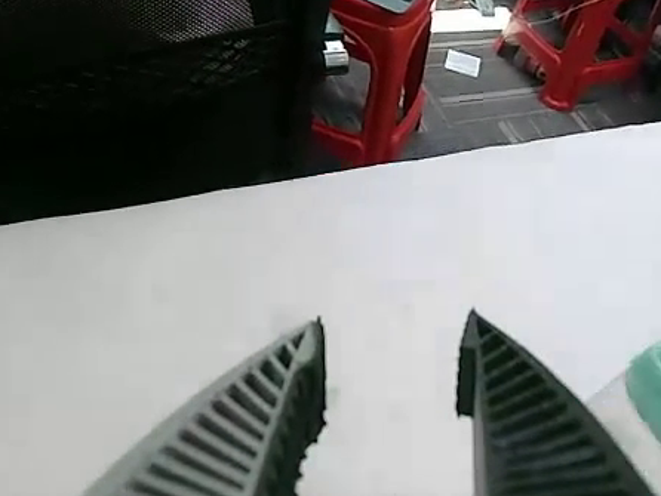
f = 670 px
Pixel [227, 455] appears at a camera distance of 9.6cm.
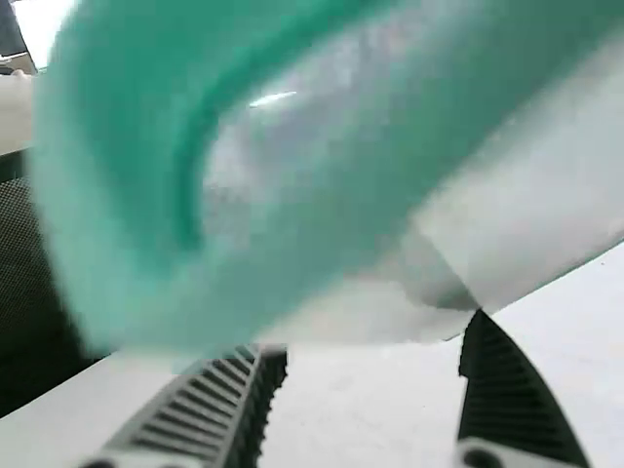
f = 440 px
Pixel [31, 444] appears at a camera distance of 45.6cm.
